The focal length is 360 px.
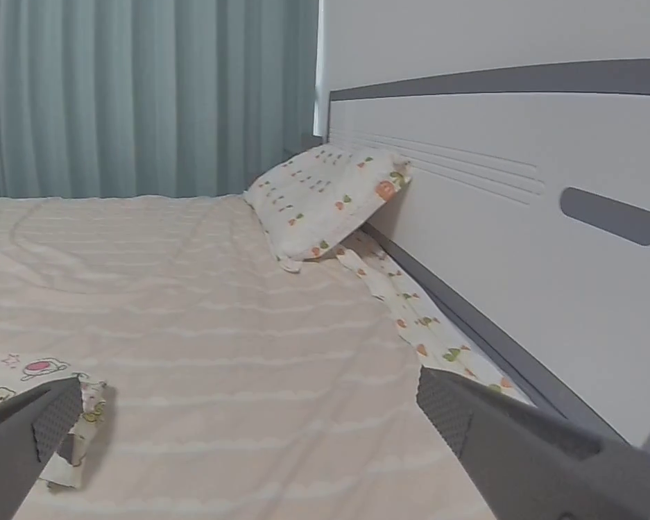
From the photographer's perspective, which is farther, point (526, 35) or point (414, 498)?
point (526, 35)

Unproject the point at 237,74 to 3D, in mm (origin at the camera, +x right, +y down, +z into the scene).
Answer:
(-403, -902, 1570)

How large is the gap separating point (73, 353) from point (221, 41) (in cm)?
156.1

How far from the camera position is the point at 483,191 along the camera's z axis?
0.639 metres

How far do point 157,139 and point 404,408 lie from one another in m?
1.601

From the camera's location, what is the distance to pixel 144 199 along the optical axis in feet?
4.361

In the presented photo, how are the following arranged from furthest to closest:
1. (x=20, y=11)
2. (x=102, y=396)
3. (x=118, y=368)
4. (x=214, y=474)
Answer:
1. (x=20, y=11)
2. (x=118, y=368)
3. (x=102, y=396)
4. (x=214, y=474)

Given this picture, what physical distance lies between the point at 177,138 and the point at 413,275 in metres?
1.300

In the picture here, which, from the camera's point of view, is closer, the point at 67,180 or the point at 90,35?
the point at 90,35

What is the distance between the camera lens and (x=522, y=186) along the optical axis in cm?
54.7

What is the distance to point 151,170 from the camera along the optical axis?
158.6 centimetres

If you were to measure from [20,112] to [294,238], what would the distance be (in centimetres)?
160.4

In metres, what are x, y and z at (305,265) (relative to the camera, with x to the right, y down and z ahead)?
(-0.046, 0.014, 0.870)

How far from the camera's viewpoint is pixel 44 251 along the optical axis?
753 mm

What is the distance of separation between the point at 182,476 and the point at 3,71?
198.1 cm

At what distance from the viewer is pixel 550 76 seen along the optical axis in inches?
18.01

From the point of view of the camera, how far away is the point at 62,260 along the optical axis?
72.4cm

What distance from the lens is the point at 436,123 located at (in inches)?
29.80

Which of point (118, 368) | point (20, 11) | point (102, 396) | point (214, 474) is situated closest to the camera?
point (214, 474)

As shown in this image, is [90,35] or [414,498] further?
[90,35]

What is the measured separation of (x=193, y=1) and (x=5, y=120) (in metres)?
1.146

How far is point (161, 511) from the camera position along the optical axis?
0.293 metres

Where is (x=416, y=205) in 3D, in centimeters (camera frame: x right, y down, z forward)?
(22.4, -12.7, 87.3)
